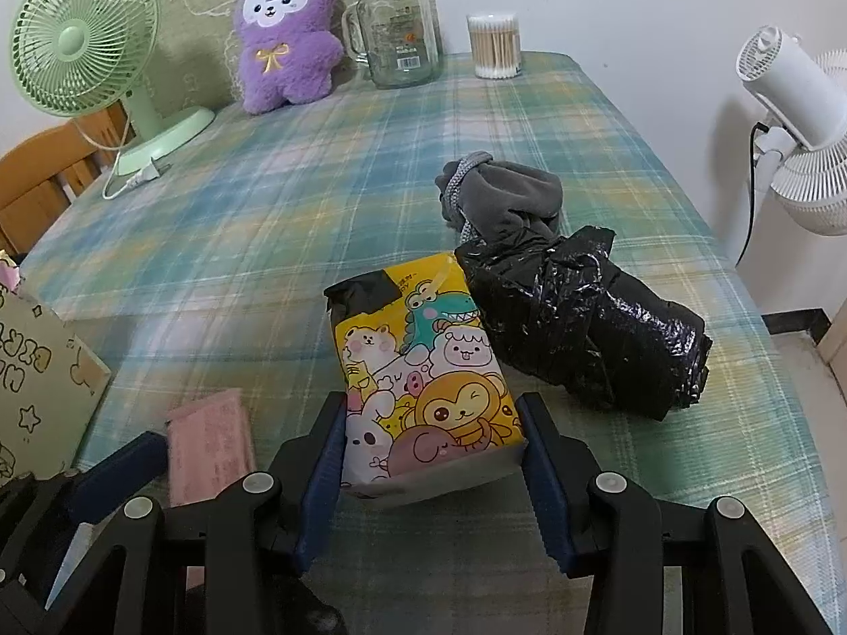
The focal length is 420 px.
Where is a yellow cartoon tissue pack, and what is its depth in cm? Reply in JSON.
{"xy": [435, 425], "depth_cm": 10.3}
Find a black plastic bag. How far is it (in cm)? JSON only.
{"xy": [570, 319], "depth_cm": 13.1}
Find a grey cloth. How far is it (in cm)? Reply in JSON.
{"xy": [495, 197], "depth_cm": 18.0}
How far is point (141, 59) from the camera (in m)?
0.344
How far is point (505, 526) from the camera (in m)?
0.116
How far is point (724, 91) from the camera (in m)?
0.473
